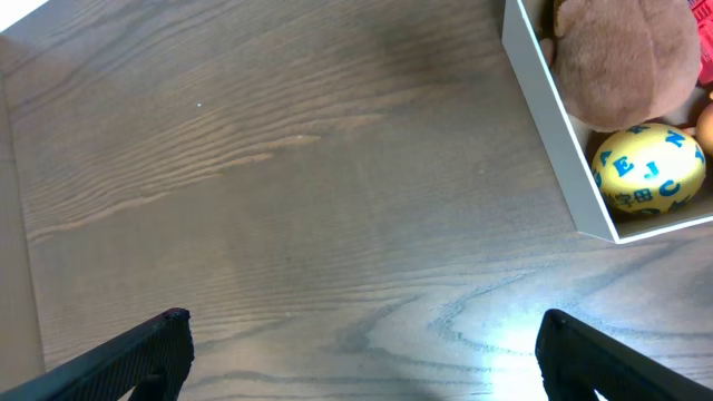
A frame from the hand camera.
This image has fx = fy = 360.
After going 0.3 m forward, am I still short of the yellow letter ball @ 650,160? Reply YES or NO. -> NO.
For alignment with the brown plush @ 625,65, what lateral step should the arm take (m)? Round it. Digits only. Use signs: + is right. -> 0.17
Relative to the hand, does the yellow letter ball @ 650,160 fall on the left or right? -> right
For the brown plush @ 625,65, give the up-or-down offset from the gripper's boresight in the wrist image. Use m. Round it. Digits only. Count down as positive. -> -0.05
In gripper-forward terms, how far away is the brown plush @ 625,65 from the tips (m)? Round it. Digits only. -> 0.17
